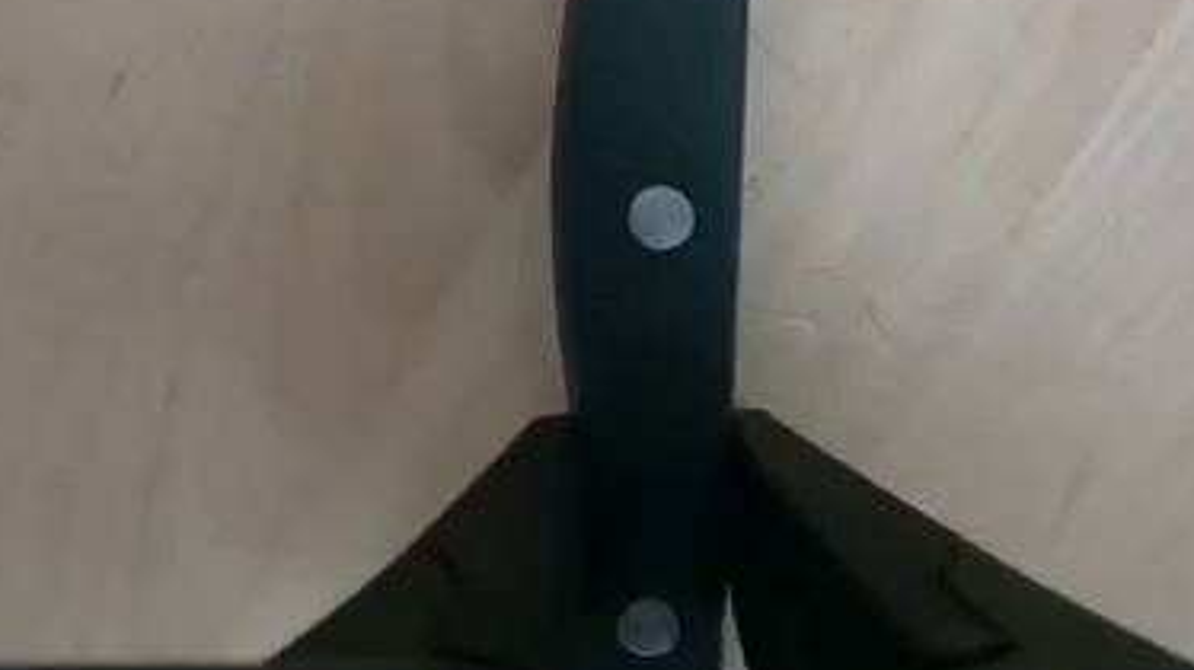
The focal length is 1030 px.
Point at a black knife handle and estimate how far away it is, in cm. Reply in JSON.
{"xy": [649, 110], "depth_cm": 8.4}
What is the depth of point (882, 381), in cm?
9.4
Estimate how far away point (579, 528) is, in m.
0.084
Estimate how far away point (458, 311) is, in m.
0.094
